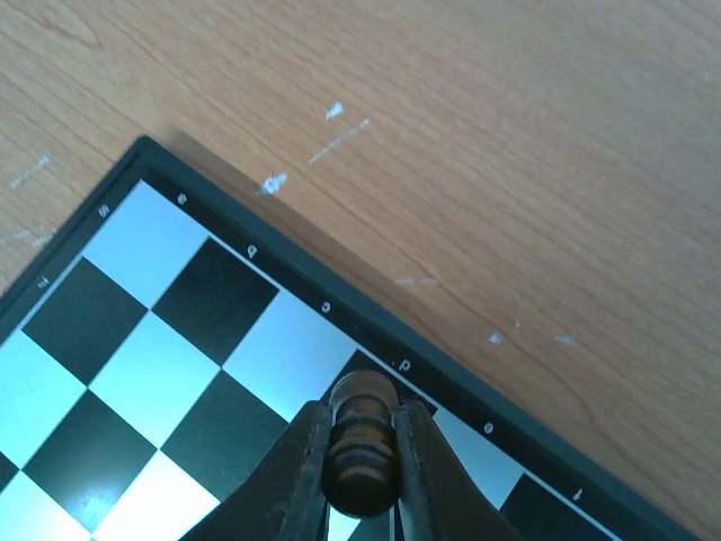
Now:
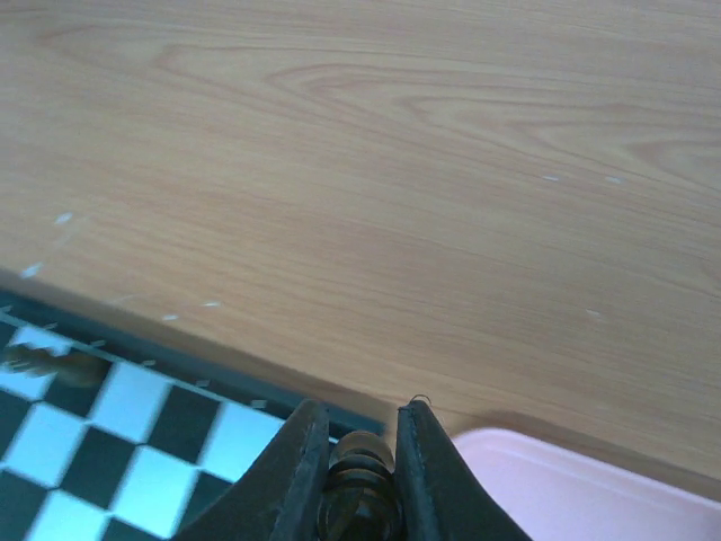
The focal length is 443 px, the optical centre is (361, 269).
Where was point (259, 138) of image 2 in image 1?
[677, 75]
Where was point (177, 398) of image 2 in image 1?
[529, 502]
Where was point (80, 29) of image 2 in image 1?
out of view
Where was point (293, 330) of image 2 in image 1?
[690, 427]
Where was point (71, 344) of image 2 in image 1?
[359, 348]
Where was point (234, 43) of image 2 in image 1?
out of view
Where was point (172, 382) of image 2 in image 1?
[524, 473]
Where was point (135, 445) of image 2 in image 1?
out of view
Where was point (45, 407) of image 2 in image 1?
hidden
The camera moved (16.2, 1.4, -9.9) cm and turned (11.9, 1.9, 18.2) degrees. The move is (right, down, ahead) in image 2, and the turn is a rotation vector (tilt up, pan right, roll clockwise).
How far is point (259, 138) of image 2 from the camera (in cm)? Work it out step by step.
Match in image 1: (677, 75)
Lens distortion: small
With the camera's turn undone = (677, 75) rotated by (-11.9, -1.9, -18.2) degrees = (576, 102)
Shift in x = 576 - 259 = 317 px
Pixels from centre = 576 - 361 = 215 px
Depth = (focal length · move right - pixels from centre · move ahead) / shift = (443 · 16.2 - 215 · (-9.9)) / 317 = (7176.6 - (-2128.5)) / 317 = 9305.1 / 317 = 29.4 cm
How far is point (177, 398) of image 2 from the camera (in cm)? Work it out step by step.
Match in image 1: (529, 502)
Lens distortion: small
With the camera's turn undone = (529, 502) rotated by (-11.9, -1.9, -18.2) degrees = (620, 555)
Shift in x = 620 - 177 = 443 px
Pixels from centre = 620 - 361 = 259 px
Depth = (focal length · move right - pixels from centre · move ahead) / shift = (443 · 16.2 - 259 · (-9.9)) / 443 = (7176.6 - (-2564.1)) / 443 = 9740.7 / 443 = 22.0 cm
